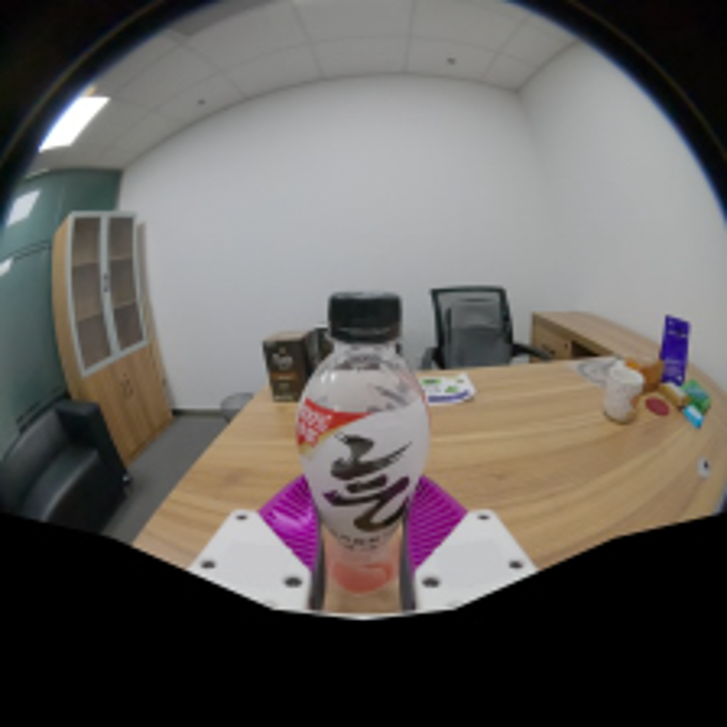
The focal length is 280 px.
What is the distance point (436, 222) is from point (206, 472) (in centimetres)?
172.2

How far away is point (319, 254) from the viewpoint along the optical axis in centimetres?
167.3

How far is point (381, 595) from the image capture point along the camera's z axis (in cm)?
18.7

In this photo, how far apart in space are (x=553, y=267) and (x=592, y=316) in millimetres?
522

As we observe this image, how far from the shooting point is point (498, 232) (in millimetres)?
1541

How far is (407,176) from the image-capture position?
1.477 m

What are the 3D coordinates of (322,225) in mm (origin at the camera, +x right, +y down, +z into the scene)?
(-256, -852, 1611)

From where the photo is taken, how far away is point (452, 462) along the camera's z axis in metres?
0.387

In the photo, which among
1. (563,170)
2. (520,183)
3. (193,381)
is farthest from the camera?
(193,381)

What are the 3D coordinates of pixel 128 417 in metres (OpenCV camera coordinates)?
(-1.742, 0.403, 1.502)

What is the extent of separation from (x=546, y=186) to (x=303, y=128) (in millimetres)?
1736

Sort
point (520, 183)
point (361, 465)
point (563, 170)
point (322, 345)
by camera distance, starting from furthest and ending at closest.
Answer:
point (520, 183) → point (563, 170) → point (322, 345) → point (361, 465)

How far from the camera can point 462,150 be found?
4.513 ft

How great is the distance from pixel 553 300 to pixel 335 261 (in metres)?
1.518

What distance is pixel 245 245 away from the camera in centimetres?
166.7

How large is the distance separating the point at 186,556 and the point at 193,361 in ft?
6.820

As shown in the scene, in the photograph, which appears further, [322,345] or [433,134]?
[433,134]

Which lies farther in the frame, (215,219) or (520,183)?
(215,219)

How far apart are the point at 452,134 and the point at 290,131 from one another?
3.574 ft

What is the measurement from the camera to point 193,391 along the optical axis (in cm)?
203.3

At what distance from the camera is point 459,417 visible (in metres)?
0.505

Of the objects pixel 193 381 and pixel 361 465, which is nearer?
pixel 361 465

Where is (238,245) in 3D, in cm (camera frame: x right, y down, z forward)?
(-84.8, -79.4, 166.7)
